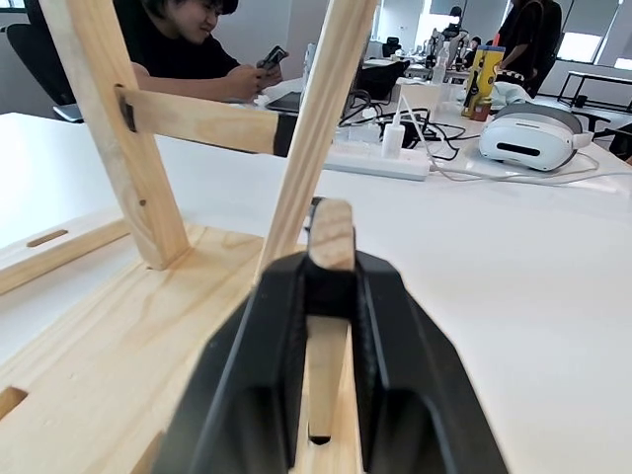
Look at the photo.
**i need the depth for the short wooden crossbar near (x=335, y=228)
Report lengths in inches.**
Roughly 3.5 inches.

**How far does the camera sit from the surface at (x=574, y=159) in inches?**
Roughly 21.0 inches.

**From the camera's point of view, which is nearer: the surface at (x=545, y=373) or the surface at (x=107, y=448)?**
The surface at (x=107, y=448) is nearer.

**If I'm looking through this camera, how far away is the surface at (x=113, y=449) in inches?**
Its depth is about 5.2 inches.

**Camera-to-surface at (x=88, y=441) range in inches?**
Estimated at 5.2 inches.

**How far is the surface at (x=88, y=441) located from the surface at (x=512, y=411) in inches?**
Close to 8.3 inches.

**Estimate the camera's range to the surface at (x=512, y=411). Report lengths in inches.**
Roughly 6.5 inches.

